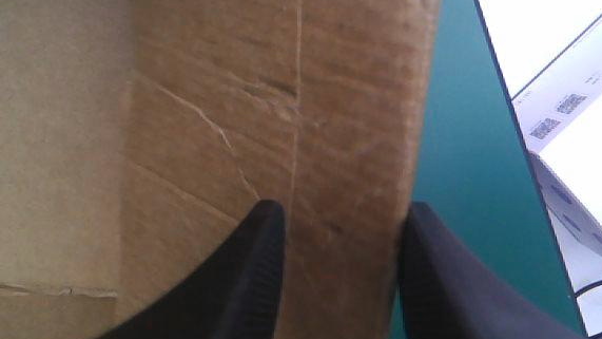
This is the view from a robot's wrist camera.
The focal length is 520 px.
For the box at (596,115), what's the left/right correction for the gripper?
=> Right by 0.128 m.
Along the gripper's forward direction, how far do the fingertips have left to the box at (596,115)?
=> 0.140 m.
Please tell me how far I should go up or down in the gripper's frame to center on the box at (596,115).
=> Down by 0.026 m.
